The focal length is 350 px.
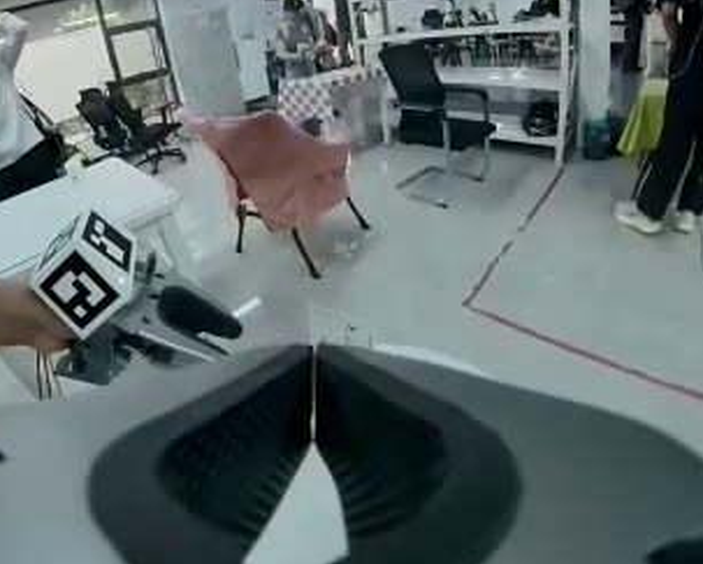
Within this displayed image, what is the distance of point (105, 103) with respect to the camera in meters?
3.02

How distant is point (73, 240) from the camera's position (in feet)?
0.73

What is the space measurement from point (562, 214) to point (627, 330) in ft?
2.88

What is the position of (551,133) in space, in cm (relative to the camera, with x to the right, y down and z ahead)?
(155.1, -103.4, 234.0)

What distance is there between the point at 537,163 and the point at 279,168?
2.05 meters

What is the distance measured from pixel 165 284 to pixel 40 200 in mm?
985

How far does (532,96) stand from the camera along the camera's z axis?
2.58 metres

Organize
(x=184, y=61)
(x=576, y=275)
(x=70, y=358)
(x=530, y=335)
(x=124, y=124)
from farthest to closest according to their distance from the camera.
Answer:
(x=184, y=61) > (x=124, y=124) > (x=576, y=275) > (x=530, y=335) > (x=70, y=358)

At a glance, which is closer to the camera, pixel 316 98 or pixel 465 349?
pixel 465 349

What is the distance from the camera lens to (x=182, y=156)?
11.988 ft

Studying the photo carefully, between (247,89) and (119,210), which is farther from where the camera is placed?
(247,89)

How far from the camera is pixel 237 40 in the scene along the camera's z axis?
4.49m

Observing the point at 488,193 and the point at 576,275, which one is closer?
the point at 576,275

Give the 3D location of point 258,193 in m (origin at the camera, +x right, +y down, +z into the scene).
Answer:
(-0.409, -0.377, 1.475)

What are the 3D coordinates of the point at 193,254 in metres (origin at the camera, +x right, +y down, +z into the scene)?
(-0.950, -0.136, 2.012)

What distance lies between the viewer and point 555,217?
1878mm

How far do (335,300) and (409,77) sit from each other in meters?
1.40

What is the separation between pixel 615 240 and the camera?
163.4cm

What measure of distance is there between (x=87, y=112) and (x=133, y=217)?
4.03m

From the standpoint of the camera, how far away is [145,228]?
748 mm

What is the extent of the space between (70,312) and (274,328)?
1.28 meters

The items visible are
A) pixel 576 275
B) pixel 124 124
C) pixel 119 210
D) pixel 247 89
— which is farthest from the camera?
pixel 247 89

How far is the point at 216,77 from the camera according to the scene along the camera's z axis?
4.57 m
